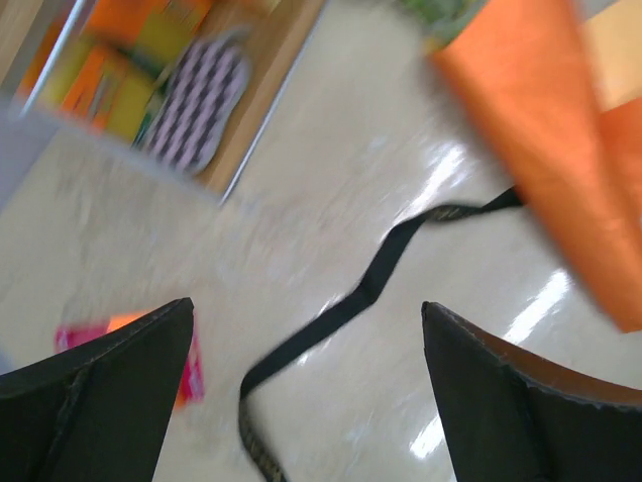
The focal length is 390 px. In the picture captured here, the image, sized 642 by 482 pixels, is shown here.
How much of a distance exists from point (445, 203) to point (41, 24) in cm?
34.2

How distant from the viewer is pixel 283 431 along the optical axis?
1.351 ft

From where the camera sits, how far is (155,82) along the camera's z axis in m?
0.445

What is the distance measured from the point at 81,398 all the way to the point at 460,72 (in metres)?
0.360

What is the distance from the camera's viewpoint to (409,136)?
0.414 meters

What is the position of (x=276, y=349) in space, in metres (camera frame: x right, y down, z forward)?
(-0.048, 0.115, 0.420)

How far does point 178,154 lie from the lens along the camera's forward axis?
43.5 centimetres

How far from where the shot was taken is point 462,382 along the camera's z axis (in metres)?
0.103

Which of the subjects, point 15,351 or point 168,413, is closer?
point 168,413

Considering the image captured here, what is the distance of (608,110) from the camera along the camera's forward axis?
35.5cm

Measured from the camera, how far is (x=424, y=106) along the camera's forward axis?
413 mm

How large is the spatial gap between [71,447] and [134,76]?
0.429 meters

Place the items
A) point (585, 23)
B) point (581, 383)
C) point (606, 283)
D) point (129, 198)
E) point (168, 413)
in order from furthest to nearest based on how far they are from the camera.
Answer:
point (129, 198) → point (585, 23) → point (606, 283) → point (168, 413) → point (581, 383)

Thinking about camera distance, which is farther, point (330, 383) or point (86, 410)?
point (330, 383)

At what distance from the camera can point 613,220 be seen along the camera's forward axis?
317 mm

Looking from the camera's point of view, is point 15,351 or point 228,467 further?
point 15,351

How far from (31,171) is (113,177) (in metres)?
0.127

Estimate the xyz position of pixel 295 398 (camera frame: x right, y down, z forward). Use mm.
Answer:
(-27, 166, 412)

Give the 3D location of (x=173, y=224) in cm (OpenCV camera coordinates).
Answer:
(-17.4, -1.9, 46.5)

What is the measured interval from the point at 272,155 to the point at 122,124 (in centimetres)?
16.4

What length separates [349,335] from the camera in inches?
16.00

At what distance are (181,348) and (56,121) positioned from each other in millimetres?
348

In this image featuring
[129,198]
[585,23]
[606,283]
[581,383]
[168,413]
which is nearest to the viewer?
[581,383]
